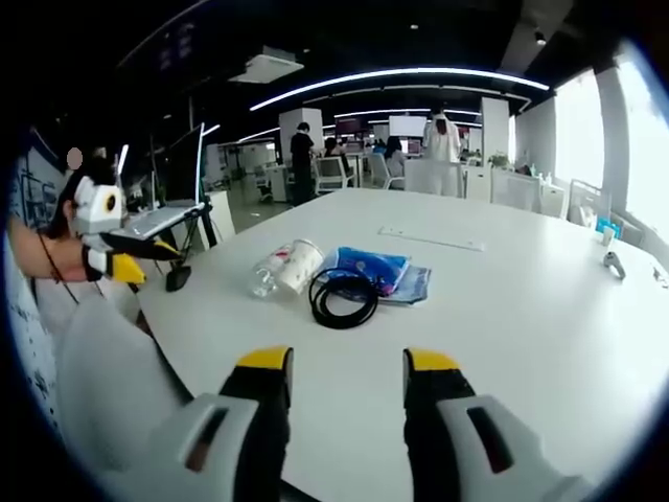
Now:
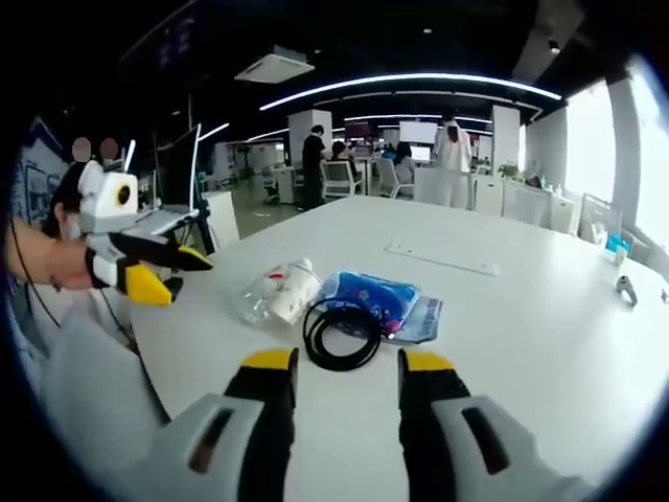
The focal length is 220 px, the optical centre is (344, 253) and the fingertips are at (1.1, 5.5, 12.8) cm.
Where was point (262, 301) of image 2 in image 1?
[270, 277]
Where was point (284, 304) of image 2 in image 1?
[291, 275]
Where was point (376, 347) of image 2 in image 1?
[374, 308]
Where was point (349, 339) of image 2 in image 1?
[349, 303]
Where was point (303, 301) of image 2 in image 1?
[308, 271]
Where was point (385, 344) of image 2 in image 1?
[382, 306]
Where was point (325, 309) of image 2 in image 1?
[327, 279]
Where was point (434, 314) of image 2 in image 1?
[424, 279]
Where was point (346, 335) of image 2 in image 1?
[346, 300]
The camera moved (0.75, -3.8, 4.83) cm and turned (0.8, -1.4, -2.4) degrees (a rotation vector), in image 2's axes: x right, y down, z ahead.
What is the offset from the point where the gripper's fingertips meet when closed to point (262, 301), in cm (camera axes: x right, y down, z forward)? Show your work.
Match in image 1: (270, 277)
Lens distortion: too large to triangulate
Estimated depth ≈ 32.9 cm
Right of the camera ≈ -13.0 cm
Down from the camera ≈ 7.7 cm
Offset = (right, down, depth) - fingertips = (-13.0, 7.7, 32.9) - (1.1, 5.5, 12.8) = (-14.1, 2.2, 20.1) cm
Is that point where the fingertips would close? no
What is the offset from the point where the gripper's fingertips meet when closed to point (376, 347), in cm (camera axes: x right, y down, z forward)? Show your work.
Match in image 1: (374, 308)
Lens distortion: too large to triangulate
Estimated depth ≈ 27.3 cm
Right of the camera ≈ 4.4 cm
Down from the camera ≈ 12.6 cm
Offset = (right, down, depth) - fingertips = (4.4, 12.6, 27.3) - (1.1, 5.5, 12.8) = (3.3, 7.1, 14.5) cm
Is that point where the fingertips would close? no
